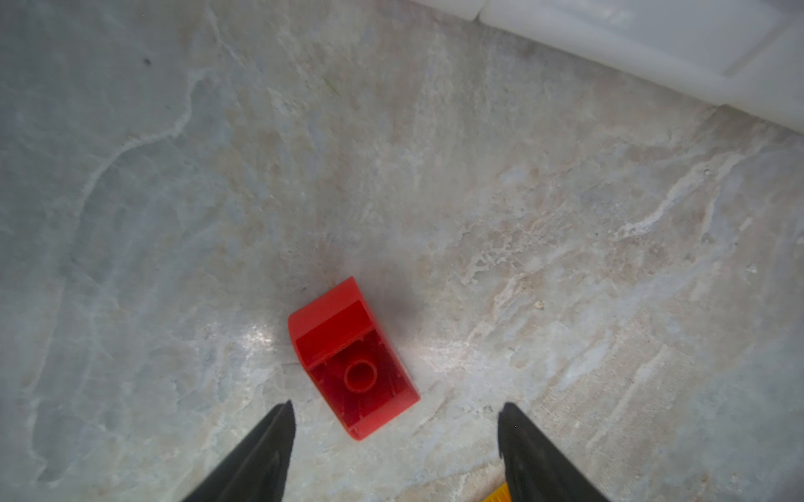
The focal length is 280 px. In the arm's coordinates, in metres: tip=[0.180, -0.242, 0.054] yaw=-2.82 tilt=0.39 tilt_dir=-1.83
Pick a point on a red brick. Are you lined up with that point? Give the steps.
Red brick: pixel (354, 361)
Where the gripper would land: (385, 376)
Offset right in the image ≈ -0.013 m
Offset up in the image ≈ 0.008 m
Image right, in the arm's axes = (cos(yaw), sin(yaw)) = (cos(-2.82), sin(-2.82)) = (-0.949, -0.316)
Image up, in the arm's axes = (-sin(yaw), cos(yaw)) = (0.316, -0.949)
Move = offset right · image right + offset up · image up = -0.013 · (-0.949, -0.316) + 0.008 · (0.316, -0.949) = (0.015, -0.003) m
New position = tip + move = (0.180, -0.242) + (0.015, -0.003) = (0.195, -0.245) m
Length of the move = √(0.015² + (-0.003)²) = 0.015 m
Lined up (within 0.02 m)? 0.015 < 0.02, so yes
